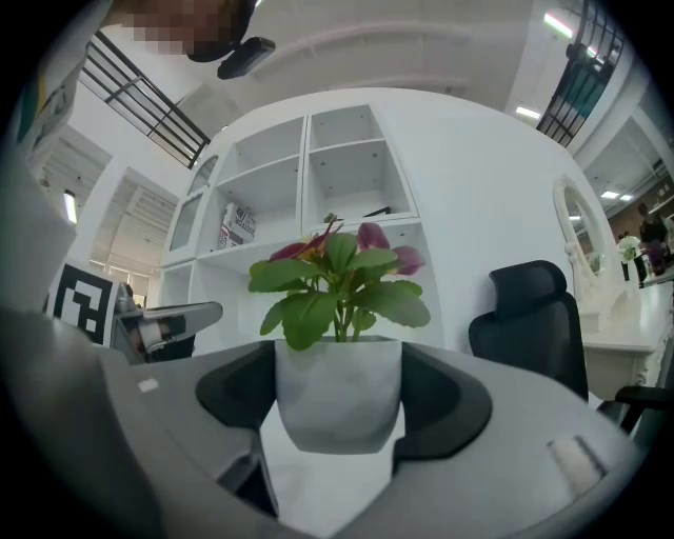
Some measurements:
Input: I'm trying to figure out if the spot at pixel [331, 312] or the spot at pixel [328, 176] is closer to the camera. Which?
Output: spot at pixel [331, 312]
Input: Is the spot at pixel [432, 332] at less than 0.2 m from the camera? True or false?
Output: False.
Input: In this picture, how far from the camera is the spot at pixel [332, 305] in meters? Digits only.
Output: 0.072
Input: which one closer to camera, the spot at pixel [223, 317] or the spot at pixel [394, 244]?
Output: spot at pixel [394, 244]
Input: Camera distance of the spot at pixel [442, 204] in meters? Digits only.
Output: 0.545
